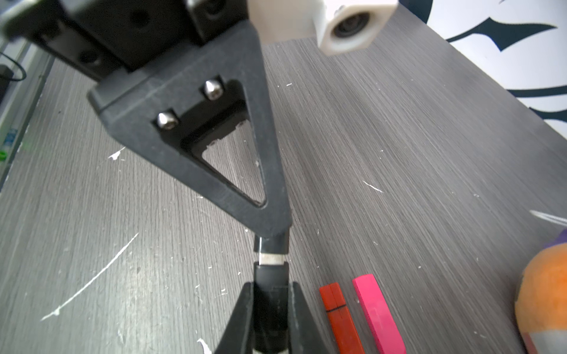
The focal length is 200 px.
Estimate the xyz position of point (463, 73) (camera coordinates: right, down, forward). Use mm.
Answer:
(354, -182, 368)

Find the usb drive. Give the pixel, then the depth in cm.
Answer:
(272, 275), 9.0 cm

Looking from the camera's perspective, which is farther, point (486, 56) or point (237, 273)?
point (486, 56)

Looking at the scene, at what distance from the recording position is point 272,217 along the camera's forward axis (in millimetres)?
88

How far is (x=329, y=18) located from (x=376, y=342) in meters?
0.205

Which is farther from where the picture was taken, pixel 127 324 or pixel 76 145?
pixel 76 145

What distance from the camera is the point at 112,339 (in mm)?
147

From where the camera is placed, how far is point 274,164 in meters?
0.084

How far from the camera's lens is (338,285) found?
16.7 cm

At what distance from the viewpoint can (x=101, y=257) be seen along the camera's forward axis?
0.567ft

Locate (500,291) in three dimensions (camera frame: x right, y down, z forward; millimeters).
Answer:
(208, 96, 181)

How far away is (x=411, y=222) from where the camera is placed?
0.685 ft

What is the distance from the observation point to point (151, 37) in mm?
66

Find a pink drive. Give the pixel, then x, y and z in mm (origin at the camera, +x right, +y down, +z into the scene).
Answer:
(378,315), at (84, 102, 158)

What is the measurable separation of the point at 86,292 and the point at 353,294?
21.9 centimetres

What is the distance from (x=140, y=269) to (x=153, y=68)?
0.164 metres

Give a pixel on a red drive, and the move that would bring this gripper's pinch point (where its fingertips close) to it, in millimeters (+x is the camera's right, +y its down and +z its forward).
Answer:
(337, 315), offset (50, 50, 61)

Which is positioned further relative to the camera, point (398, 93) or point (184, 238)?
point (398, 93)

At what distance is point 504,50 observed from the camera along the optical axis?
1.166ft

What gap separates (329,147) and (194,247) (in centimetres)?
18.6
